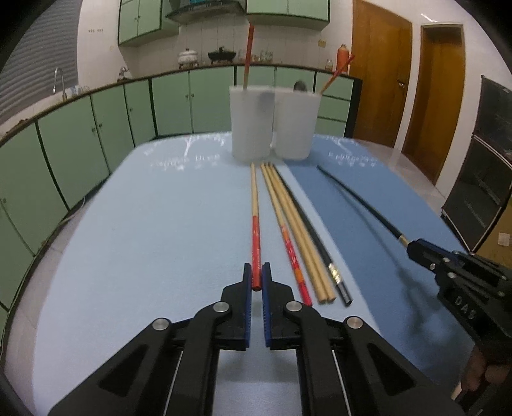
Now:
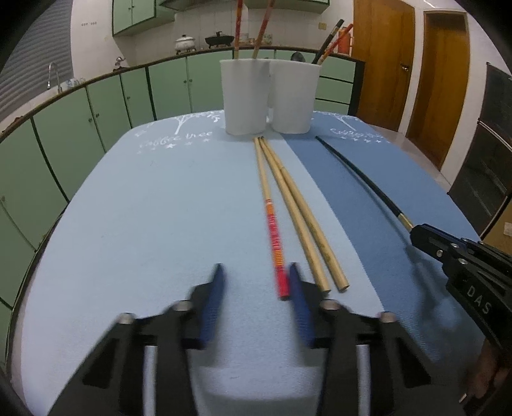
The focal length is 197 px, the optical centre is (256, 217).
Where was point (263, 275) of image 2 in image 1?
hidden
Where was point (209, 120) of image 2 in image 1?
[215, 143]
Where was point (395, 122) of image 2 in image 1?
[391, 138]
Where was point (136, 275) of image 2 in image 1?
[161, 287]
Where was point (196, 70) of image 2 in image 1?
[198, 85]
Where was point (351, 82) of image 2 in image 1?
[348, 99]
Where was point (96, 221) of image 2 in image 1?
[115, 236]
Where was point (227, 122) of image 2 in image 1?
[234, 147]
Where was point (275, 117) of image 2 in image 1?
[277, 143]
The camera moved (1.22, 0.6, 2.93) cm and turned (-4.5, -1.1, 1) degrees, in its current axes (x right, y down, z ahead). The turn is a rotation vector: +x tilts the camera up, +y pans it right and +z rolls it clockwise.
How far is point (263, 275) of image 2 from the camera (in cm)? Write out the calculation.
Match in image 1: hidden, so can't triangulate
Depth ≈ 12.6 cm
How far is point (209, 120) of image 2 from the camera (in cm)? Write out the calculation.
Match in image 1: (215, 143)
Lens distortion: too large to triangulate
Depth ≈ 34.1 cm
